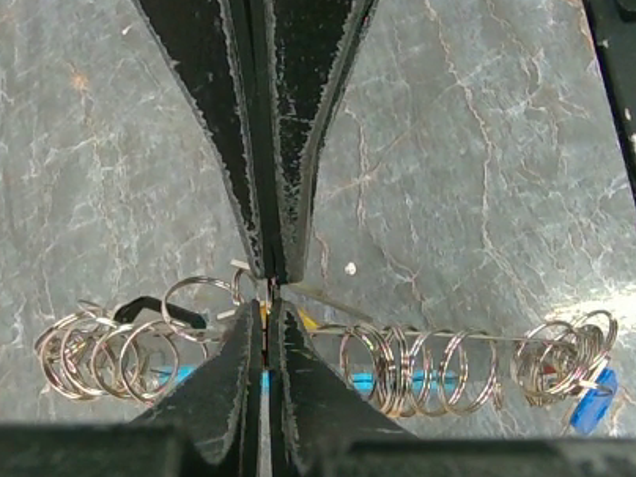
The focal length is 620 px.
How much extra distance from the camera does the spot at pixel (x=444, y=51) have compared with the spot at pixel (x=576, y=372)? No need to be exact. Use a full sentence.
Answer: The difference in camera distance, the spot at pixel (x=444, y=51) minus the spot at pixel (x=576, y=372), is 88mm.
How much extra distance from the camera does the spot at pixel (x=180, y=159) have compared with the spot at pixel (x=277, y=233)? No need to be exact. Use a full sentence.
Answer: The difference in camera distance, the spot at pixel (x=180, y=159) minus the spot at pixel (x=277, y=233), is 301mm.
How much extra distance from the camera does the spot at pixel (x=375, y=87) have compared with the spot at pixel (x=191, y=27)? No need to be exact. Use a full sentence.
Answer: The difference in camera distance, the spot at pixel (x=375, y=87) minus the spot at pixel (x=191, y=27), is 300mm.
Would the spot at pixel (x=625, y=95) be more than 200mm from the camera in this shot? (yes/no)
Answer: yes
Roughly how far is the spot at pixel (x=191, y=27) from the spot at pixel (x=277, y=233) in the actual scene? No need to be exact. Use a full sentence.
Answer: Between the spot at pixel (x=191, y=27) and the spot at pixel (x=277, y=233), the distance is 48mm.
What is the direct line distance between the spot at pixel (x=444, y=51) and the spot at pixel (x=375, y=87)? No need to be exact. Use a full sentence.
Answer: Between the spot at pixel (x=444, y=51) and the spot at pixel (x=375, y=87), the distance is 47mm.
